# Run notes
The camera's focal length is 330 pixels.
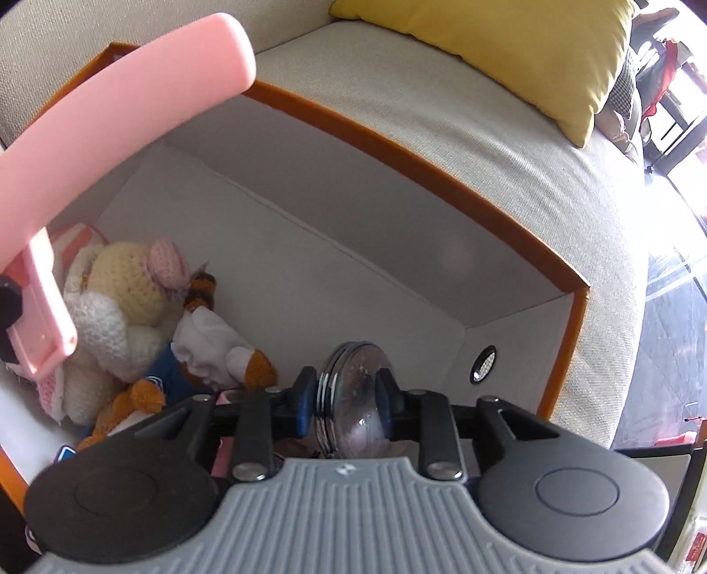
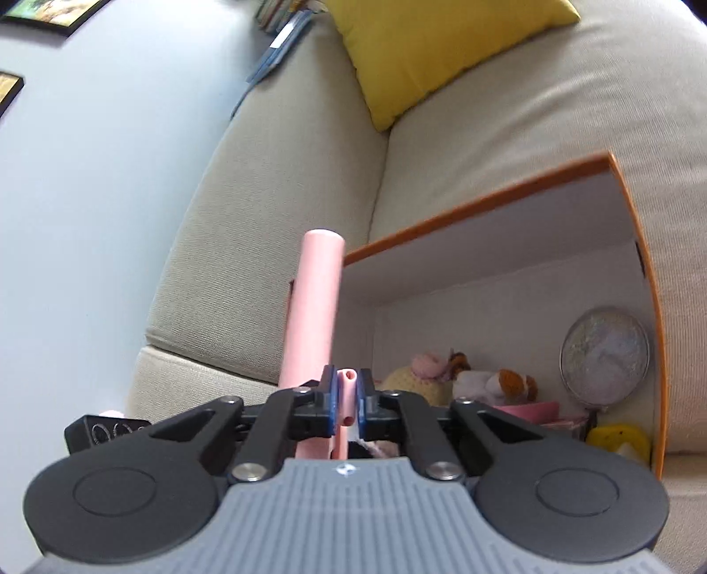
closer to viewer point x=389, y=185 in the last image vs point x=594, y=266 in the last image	point x=594, y=266 in the last image
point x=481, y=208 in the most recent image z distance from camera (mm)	206
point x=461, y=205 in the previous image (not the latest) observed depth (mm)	124
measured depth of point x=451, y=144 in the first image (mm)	292
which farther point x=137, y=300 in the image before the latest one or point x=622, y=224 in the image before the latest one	point x=622, y=224 in the image before the latest one
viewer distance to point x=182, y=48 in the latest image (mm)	633
